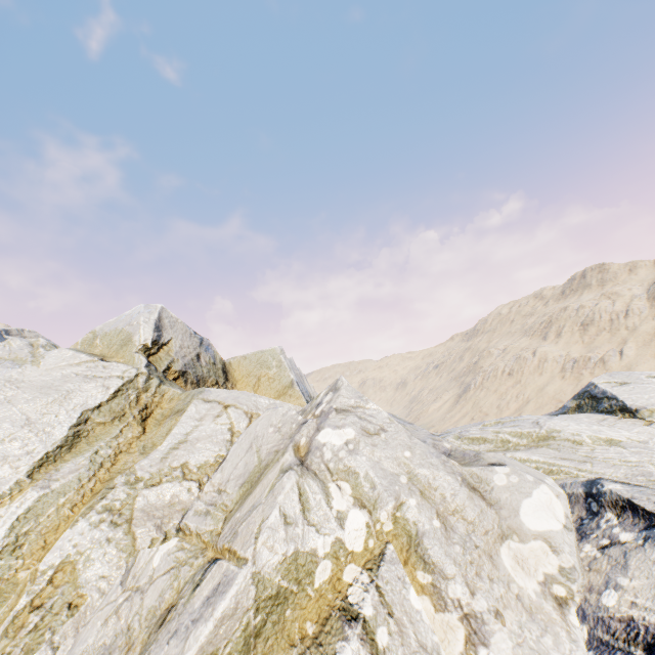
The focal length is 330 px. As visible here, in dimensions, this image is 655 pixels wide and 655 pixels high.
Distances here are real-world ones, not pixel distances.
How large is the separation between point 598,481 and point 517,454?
21.0 ft

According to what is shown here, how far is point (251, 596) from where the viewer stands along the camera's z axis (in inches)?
159

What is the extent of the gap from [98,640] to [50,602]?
80.5 inches

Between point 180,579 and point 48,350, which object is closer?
point 180,579

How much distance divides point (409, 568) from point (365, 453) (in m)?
1.81

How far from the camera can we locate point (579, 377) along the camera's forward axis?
55125 millimetres

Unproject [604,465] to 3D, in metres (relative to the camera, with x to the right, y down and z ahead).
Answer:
(8.27, 4.11, 9.79)

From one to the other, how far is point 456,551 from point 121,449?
9.61 m

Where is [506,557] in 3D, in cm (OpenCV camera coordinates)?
(232, 298, 425)

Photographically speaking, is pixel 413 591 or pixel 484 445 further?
pixel 484 445

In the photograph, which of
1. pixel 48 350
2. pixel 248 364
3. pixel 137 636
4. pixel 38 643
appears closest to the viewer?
pixel 137 636

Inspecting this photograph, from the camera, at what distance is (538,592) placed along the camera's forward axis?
3885 millimetres

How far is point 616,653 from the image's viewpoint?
12.2 feet

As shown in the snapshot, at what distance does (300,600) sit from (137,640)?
3092mm

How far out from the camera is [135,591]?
601 cm

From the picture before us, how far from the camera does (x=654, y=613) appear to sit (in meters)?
3.66

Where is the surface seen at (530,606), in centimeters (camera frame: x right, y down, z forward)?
(233, 320, 376)

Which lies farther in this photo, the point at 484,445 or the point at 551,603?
the point at 484,445

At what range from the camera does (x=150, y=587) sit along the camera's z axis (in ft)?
19.2

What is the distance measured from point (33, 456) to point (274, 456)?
6.78m

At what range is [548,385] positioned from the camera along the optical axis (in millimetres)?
58594

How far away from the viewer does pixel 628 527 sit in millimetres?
4703

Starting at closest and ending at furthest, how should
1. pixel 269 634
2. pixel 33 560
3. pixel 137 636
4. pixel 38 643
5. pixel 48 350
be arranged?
1. pixel 269 634
2. pixel 137 636
3. pixel 38 643
4. pixel 33 560
5. pixel 48 350
